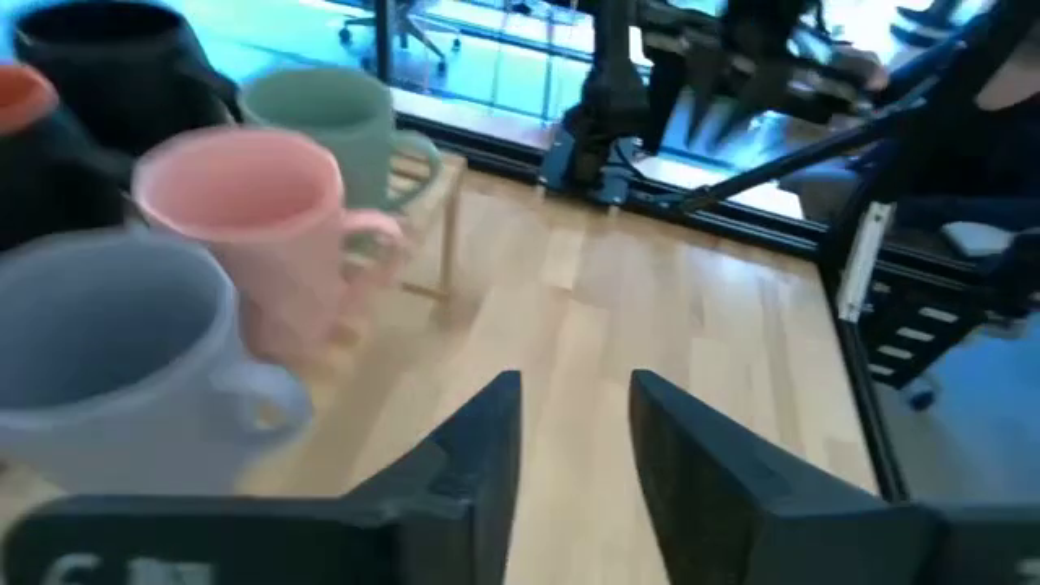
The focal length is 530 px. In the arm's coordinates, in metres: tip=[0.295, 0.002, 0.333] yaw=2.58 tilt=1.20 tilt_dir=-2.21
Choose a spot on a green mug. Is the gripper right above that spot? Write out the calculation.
Green mug: pixel (330, 103)
Where the gripper would land: below the image
Gap right in the image ≈ -0.126 m
Gap up in the image ≈ 0.267 m
Image right, in the arm's axes = (cos(yaw), sin(yaw)) = (cos(2.58), sin(2.58)) = (-0.846, 0.533)
Image up, in the arm's axes = (-sin(yaw), cos(yaw)) = (-0.533, -0.846)
Move = gap right × image right + gap up × image up = -0.126 × (-0.846, 0.533) + 0.267 × (-0.533, -0.846) = (-0.036, -0.293) m
Goal = tip + move = (0.295, 0.002) + (-0.036, -0.293) = (0.259, -0.291) m
Distance to move = √((-0.036)² + (-0.293)²) = 0.295 m
Lined up (within 0.02 m)? 0.295 ≥ 0.02, so no
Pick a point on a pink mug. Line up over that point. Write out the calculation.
Pink mug: pixel (236, 186)
Where the gripper would land: below the image
Gap right in the image ≈ -0.148 m
Gap up in the image ≈ 0.171 m
Image right, in the arm's axes = (cos(yaw), sin(yaw)) = (cos(2.58), sin(2.58)) = (-0.846, 0.533)
Image up, in the arm's axes = (-sin(yaw), cos(yaw)) = (-0.533, -0.846)
Move = gap right × image right + gap up × image up = -0.148 × (-0.846, 0.533) + 0.171 × (-0.533, -0.846) = (0.034, -0.224) m
Goal = tip + move = (0.295, 0.002) + (0.034, -0.224) = (0.329, -0.222) m
Distance to move = √(0.034² + (-0.224)²) = 0.227 m
Lined up before the move (within 0.02 m)? 0.227 ≥ 0.02, so no
